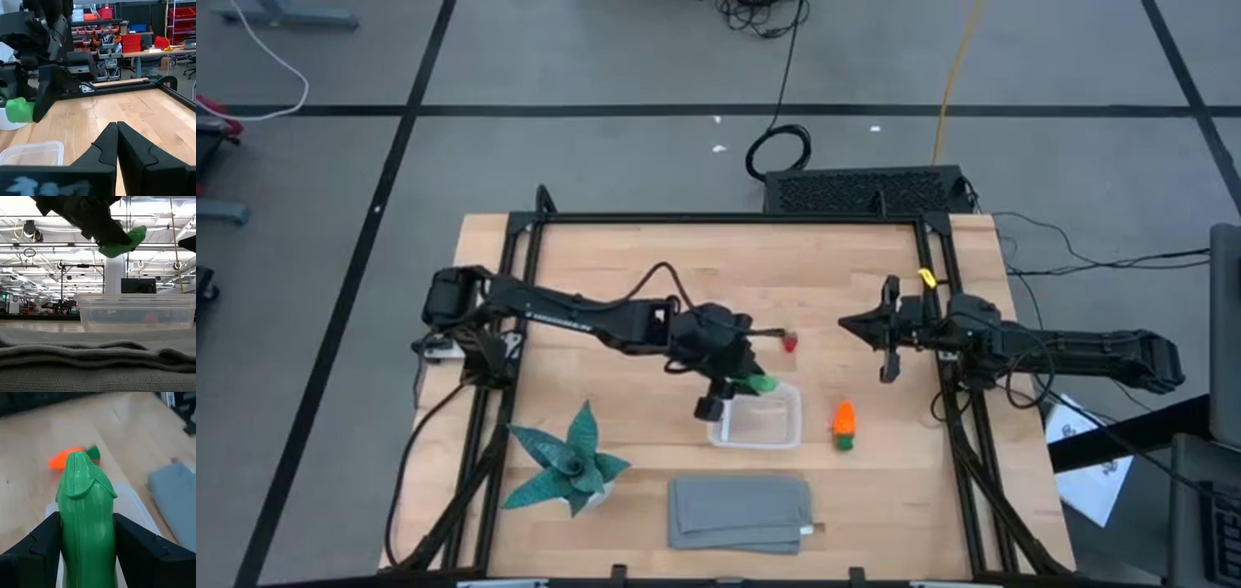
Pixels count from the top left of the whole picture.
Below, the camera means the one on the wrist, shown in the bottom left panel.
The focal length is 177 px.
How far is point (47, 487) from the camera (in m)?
0.30
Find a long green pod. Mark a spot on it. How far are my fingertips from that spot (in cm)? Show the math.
Where the fingertips would meet: pixel (90, 522), depth ≈ 11.0 cm
Long green pod: pixel (86, 523), depth ≈ 8.3 cm
Ahead = object depth - fingertip depth = 8.3 - 11.0 = -2.7 cm
Right of the fingertips ≈ -0.4 cm
Down from the fingertips ≈ -0.4 cm
Total distance = √(ahead² + right² + down²) = √((-2.7)² + (-0.4)² + (-0.4)²) = 2.8 cm
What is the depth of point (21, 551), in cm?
6.2
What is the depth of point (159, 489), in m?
0.26
